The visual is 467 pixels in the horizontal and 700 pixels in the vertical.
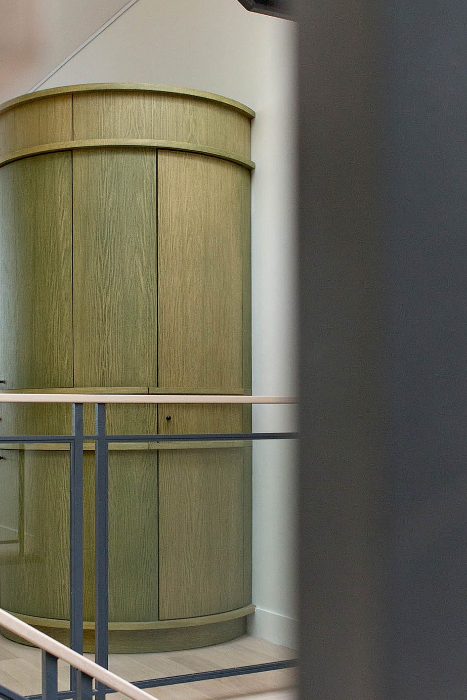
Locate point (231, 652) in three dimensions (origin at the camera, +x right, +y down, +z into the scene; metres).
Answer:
(-0.01, 0.95, 3.03)

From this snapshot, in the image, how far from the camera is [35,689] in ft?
8.65

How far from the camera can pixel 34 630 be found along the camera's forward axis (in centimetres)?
120

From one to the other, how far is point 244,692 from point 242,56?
2087 mm

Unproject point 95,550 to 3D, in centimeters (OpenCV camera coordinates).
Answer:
(-36, 52, 250)

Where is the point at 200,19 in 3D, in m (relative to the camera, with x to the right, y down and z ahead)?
(-0.12, -1.20, 3.60)

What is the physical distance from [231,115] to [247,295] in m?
0.59

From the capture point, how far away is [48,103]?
3.10m

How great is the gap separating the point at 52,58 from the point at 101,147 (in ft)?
6.93

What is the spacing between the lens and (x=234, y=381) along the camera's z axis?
3184 mm

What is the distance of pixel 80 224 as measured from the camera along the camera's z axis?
3.02 metres

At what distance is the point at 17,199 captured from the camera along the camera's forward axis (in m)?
3.17

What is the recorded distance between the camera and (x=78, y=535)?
2.32 m

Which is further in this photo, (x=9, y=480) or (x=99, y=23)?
(x=99, y=23)

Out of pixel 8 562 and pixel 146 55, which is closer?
pixel 8 562

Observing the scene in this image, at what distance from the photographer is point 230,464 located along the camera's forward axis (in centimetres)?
309

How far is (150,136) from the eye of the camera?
3.05m

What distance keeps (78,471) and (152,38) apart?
2.22m

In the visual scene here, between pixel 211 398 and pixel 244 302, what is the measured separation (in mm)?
832

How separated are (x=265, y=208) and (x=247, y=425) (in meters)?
0.73
